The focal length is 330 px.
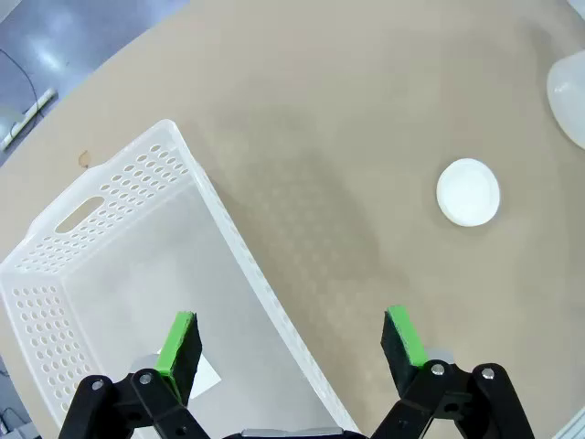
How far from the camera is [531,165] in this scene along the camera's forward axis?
0.240 m

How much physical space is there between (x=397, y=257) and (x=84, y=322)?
0.945 feet

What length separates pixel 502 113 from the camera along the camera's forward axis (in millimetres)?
248

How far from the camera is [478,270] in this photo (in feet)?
0.771

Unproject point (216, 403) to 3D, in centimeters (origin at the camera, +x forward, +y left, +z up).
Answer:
(24.4, 6.3, -14.9)

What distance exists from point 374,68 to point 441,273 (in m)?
0.185

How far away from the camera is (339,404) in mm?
228

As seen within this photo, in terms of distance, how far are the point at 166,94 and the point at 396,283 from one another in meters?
0.263

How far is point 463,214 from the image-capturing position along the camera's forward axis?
0.773ft

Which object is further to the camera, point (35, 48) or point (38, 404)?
point (35, 48)

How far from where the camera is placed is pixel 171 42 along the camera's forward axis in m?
0.291

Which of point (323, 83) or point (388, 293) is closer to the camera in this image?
point (388, 293)

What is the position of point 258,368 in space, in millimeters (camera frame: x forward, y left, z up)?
(244, 26, -113)

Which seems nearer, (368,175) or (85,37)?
(368,175)

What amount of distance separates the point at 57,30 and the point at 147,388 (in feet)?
7.051

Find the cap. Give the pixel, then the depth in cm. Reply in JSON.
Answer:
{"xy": [468, 192], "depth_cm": 23.7}

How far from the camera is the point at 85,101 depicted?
29.5 centimetres

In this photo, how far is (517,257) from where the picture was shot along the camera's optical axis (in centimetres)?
23.2
